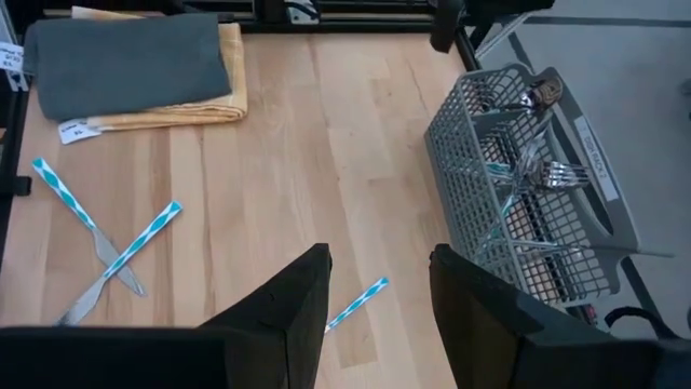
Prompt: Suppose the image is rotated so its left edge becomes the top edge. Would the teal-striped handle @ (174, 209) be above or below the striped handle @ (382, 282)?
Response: Above

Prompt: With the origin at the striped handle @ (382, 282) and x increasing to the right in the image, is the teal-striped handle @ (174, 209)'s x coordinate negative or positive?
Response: Negative

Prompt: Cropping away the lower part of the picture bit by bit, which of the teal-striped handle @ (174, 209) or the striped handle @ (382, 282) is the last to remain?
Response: The teal-striped handle

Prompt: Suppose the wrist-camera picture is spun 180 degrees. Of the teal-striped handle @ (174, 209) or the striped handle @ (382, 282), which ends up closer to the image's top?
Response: The striped handle

